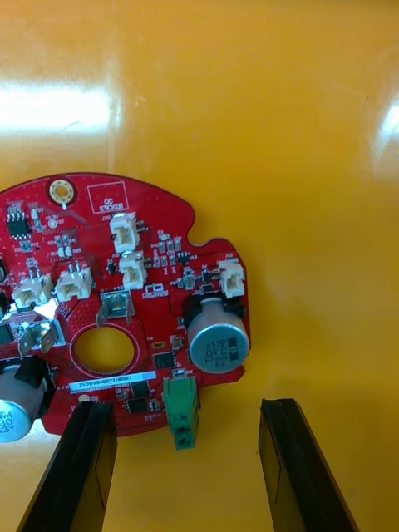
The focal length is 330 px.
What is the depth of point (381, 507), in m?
0.134
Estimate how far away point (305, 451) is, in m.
0.079
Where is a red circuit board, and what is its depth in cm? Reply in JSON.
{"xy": [150, 250], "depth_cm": 9.1}
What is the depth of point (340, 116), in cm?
9.7
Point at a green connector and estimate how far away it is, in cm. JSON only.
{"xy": [181, 411], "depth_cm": 9.9}
